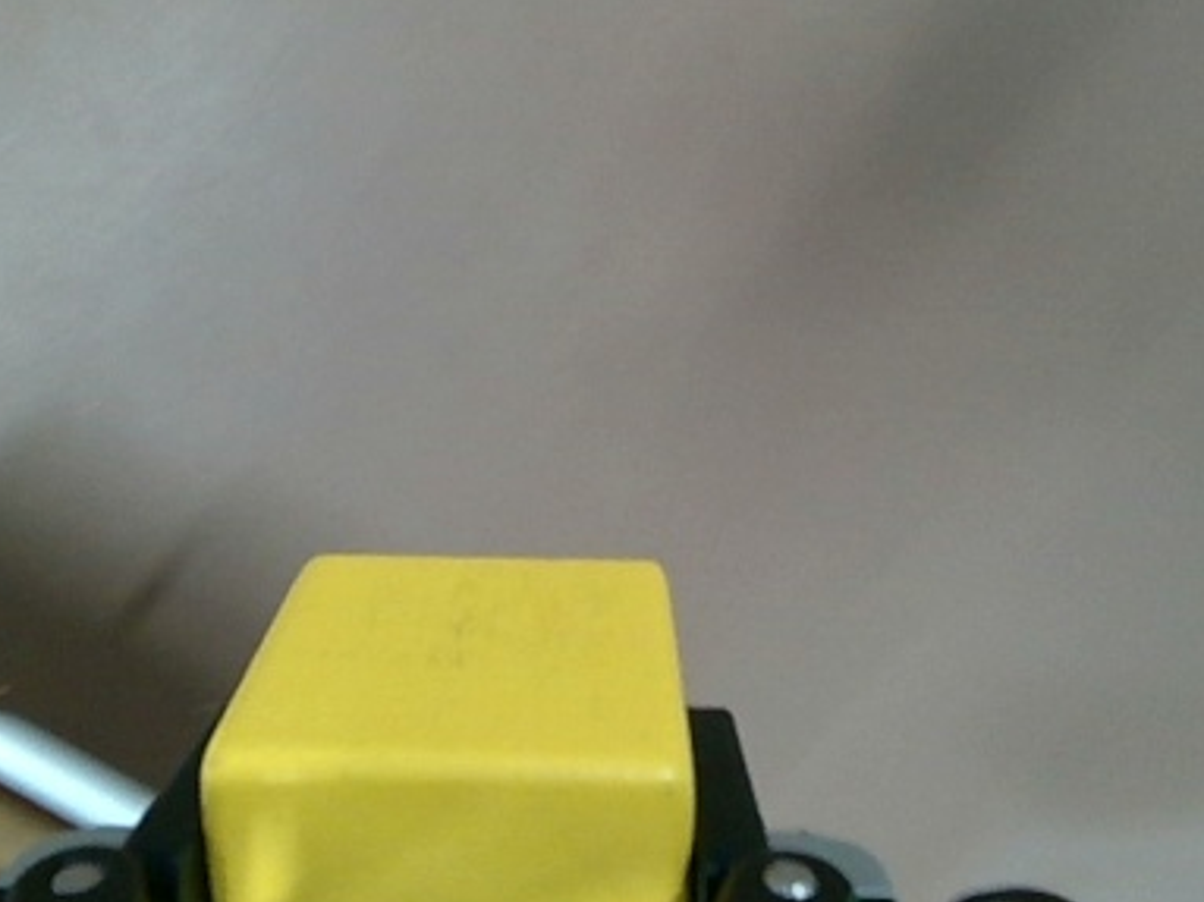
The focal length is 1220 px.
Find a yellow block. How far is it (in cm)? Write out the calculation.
Location: (451, 759)
Edges: (205, 818), (690, 818)
Size in pixels = 690 - 205 = 485 px
True size ≈ 4.8 cm
Distance = focal length * true size / size in pixels = 1220 * 4.8 / 485 = 12.1 cm
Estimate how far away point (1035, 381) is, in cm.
54.0
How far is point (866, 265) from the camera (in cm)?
52.4
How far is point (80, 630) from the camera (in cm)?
54.2
